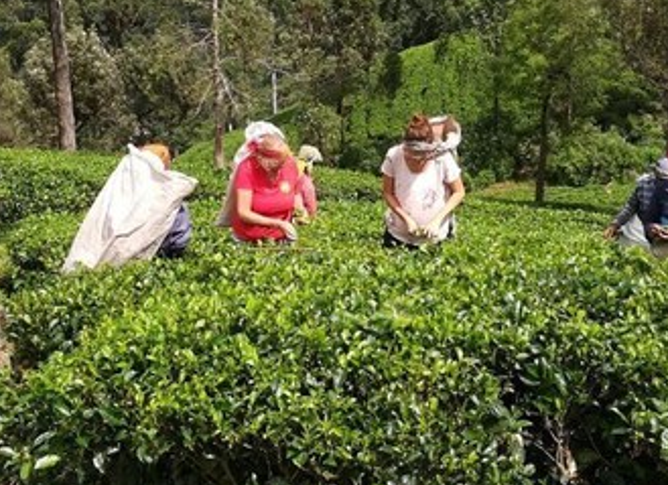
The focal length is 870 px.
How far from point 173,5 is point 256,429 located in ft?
141

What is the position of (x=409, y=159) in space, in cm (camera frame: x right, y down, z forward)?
(71, -79, 809)

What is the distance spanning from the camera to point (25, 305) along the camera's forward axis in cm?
664

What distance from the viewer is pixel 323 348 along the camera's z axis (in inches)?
210

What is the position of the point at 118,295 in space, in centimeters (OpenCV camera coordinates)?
(-152, 35, 641)

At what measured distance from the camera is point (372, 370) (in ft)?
16.9

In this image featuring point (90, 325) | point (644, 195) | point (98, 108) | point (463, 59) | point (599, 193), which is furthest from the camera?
point (463, 59)

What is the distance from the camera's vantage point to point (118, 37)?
46.9 meters

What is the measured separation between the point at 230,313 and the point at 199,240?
2.58 metres

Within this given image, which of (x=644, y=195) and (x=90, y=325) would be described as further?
(x=644, y=195)

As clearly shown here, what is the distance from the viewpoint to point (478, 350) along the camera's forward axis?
557 cm

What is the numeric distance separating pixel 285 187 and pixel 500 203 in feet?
64.4

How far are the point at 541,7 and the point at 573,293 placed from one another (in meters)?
21.1

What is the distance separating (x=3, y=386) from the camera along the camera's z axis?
569 cm

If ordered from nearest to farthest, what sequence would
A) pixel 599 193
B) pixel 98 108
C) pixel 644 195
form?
pixel 644 195, pixel 599 193, pixel 98 108

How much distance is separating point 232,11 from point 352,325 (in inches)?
650

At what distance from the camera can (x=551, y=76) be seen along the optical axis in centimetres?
2641

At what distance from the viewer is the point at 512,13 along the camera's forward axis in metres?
27.1

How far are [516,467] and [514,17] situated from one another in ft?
76.1

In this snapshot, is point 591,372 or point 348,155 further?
point 348,155

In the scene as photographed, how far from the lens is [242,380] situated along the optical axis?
5.18m

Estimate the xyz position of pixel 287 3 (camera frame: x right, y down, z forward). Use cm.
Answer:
(-235, -1201, 4242)

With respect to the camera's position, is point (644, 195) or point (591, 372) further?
point (644, 195)
